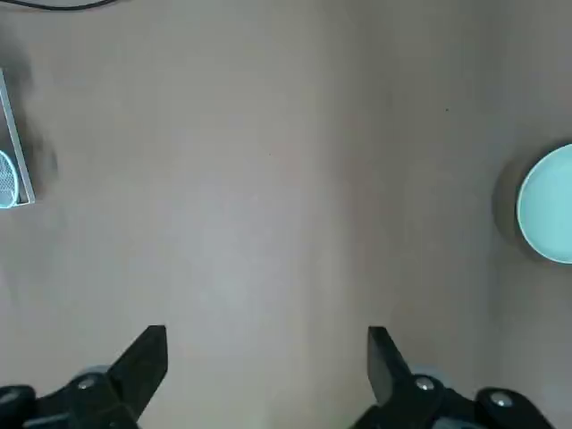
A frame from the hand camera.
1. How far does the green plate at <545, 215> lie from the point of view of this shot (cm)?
Somewhere near 57.6 centimetres.
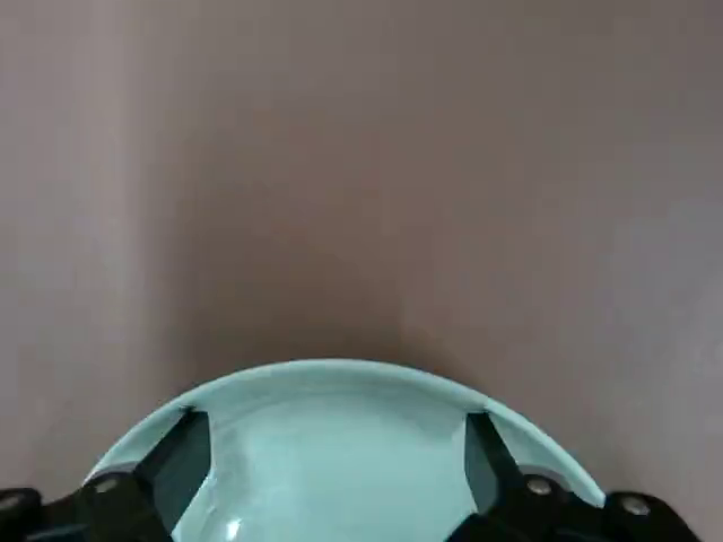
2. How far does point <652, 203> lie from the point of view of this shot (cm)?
Somewhere near 13.6 centimetres.
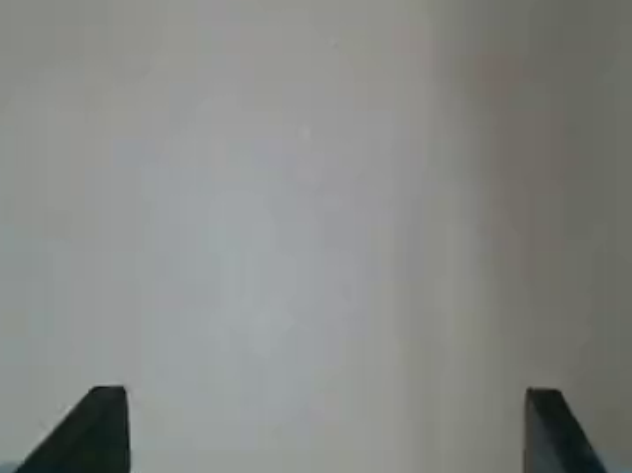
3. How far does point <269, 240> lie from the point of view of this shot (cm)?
Somewhere near 60.9 centimetres.
